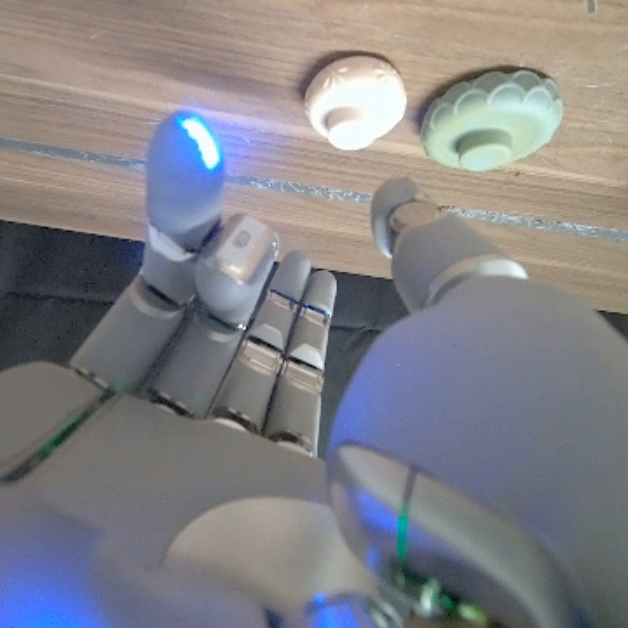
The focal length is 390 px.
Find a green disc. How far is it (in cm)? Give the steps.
Location: (491, 119)
Opposite edges: (474, 77), (508, 164)
Apparent size = sqrt((508 - 474)^2 + (164 - 77)^2) = 93 px
Physical size ≈ 4.8 cm
Distance = focal length * physical size / apparent size = 390 * 4.8 / 93 = 20.1 cm
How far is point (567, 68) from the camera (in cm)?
17.3
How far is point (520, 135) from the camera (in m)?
0.193
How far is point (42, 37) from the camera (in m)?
0.196
